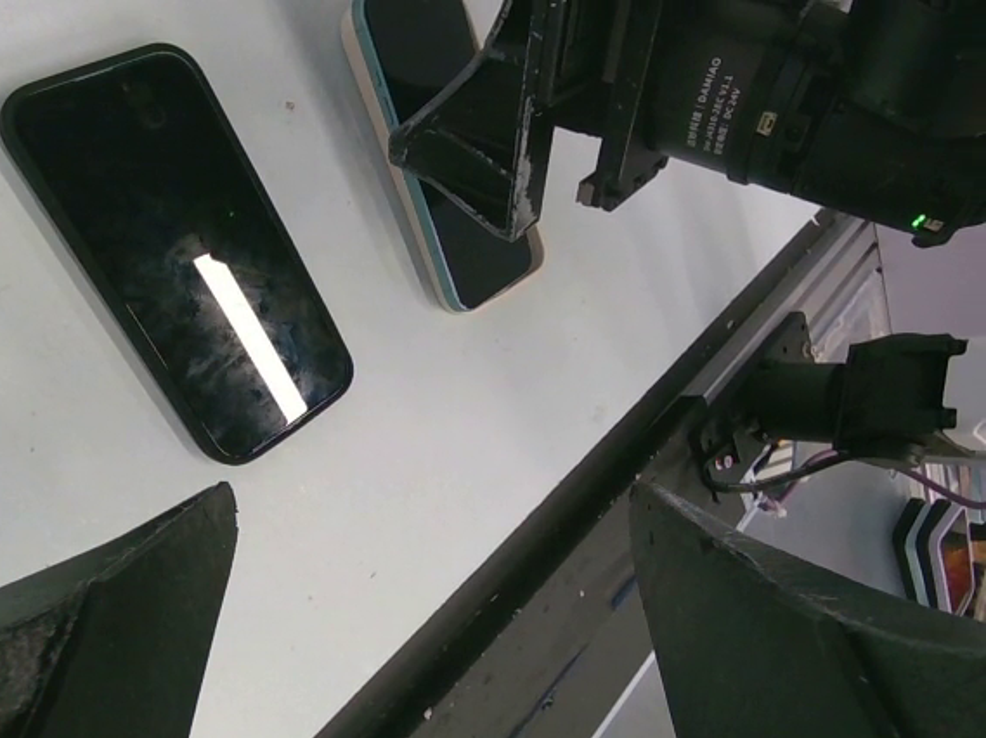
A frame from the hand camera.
What's the black phone seen at (125, 146)'s width, in m? -> The black phone seen at (125, 146) measures 0.075 metres across.
Determine the length of the black phone seen at (125, 146). I need it in m. -> A ruler laid along the black phone seen at (125, 146) would read about 0.149 metres.
Tell me the distance from the viewpoint to the black phone seen at (125, 146). I need it in m. -> Relative to the camera, the black phone seen at (125, 146) sits at a depth of 0.239 metres.
